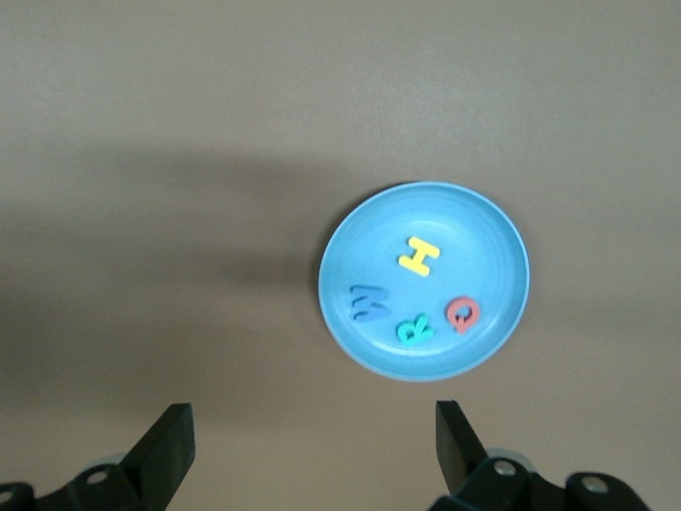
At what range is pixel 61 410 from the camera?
457mm

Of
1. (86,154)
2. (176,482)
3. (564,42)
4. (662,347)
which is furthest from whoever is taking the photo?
(662,347)

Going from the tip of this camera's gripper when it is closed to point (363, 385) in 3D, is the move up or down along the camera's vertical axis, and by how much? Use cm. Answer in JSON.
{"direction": "down", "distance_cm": 7.8}

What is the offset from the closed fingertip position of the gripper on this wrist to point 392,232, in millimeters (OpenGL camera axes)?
(58, 83, -229)

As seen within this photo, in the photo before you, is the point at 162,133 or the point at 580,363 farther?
the point at 580,363

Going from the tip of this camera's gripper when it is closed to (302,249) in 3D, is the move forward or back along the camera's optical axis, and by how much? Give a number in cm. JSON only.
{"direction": "forward", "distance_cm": 23.8}

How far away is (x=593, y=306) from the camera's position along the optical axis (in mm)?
412

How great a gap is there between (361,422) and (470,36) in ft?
1.30

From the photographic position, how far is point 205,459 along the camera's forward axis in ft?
1.54

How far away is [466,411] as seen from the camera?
0.45 metres

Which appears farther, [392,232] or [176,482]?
[392,232]

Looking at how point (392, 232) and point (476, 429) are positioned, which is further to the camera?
point (476, 429)

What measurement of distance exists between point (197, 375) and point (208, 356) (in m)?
0.03

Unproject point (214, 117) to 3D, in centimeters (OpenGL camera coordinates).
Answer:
(-11.6, 12.6, -37.1)

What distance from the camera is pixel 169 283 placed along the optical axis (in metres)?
0.41

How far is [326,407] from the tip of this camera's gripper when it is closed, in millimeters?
304

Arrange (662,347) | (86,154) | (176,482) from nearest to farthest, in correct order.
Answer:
(176,482) → (86,154) → (662,347)

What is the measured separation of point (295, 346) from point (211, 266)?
0.12 m

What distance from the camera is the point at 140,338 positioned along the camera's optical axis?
0.43 meters

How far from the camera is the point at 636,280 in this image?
404 mm

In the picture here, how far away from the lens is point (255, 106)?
14.48 inches

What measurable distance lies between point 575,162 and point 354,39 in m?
0.23

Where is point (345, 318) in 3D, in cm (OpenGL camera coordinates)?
(0.3, -6.1, -41.1)

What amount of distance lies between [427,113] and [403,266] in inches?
5.62

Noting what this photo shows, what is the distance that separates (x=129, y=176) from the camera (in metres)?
0.39

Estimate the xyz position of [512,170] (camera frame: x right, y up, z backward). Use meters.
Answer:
(0.157, 0.080, -0.378)

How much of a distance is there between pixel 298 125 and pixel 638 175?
31.7cm
